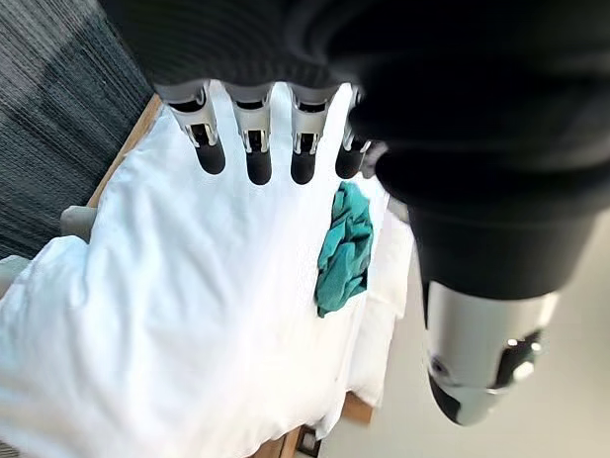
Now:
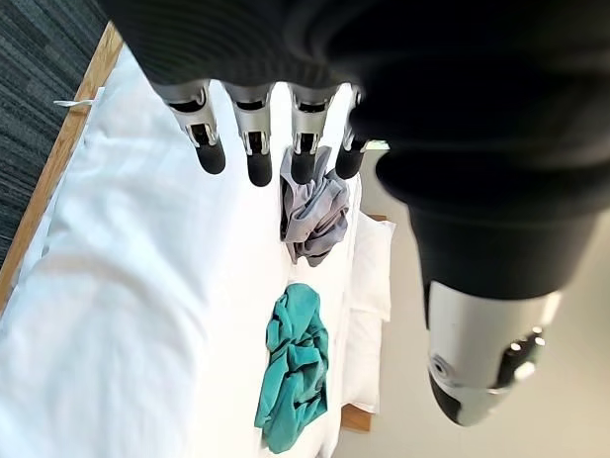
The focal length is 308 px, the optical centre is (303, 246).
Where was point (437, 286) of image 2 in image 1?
on the gripper
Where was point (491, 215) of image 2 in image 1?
on the gripper
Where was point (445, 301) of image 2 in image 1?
on the gripper
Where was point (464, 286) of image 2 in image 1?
on the gripper
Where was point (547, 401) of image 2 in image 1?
hidden
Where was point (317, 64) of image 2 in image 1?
on the gripper
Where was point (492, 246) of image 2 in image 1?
on the gripper
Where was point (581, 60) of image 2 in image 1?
on the gripper
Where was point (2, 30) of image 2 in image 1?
out of view
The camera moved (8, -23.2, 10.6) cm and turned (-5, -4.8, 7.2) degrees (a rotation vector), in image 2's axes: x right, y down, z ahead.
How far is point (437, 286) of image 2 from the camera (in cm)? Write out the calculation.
Match in image 1: it moves with the camera, so can't triangulate
Estimated depth ≈ 8.3 cm
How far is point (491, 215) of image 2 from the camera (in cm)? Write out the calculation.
Match in image 1: it moves with the camera, so can't triangulate
Estimated depth ≈ 6.0 cm
